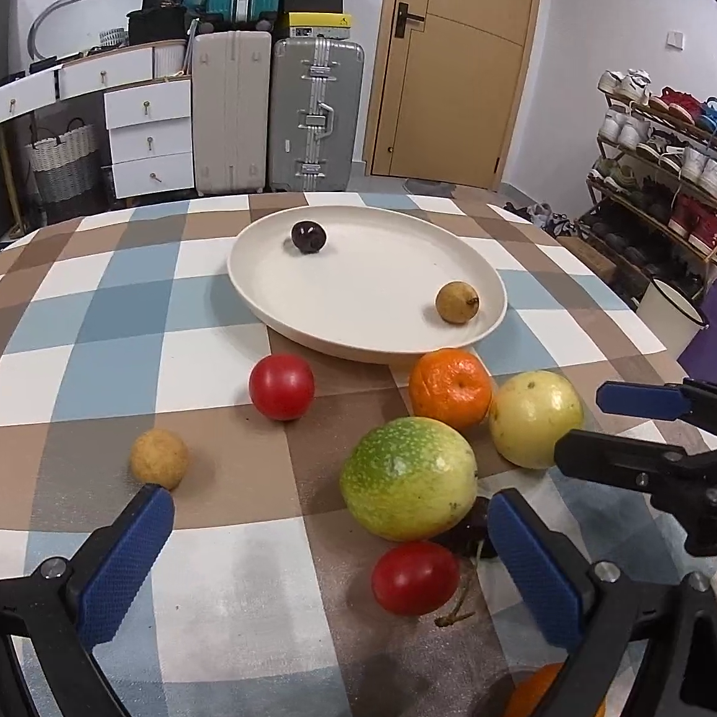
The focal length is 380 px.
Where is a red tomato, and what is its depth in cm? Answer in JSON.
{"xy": [281, 386], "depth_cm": 16.9}
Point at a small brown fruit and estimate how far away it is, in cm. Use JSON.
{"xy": [457, 302], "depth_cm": 23.3}
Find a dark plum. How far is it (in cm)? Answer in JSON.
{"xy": [308, 237], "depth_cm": 28.1}
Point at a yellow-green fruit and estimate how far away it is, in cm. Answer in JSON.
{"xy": [536, 417], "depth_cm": 14.7}
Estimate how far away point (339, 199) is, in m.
0.40
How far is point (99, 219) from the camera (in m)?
0.34
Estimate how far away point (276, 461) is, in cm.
16.9
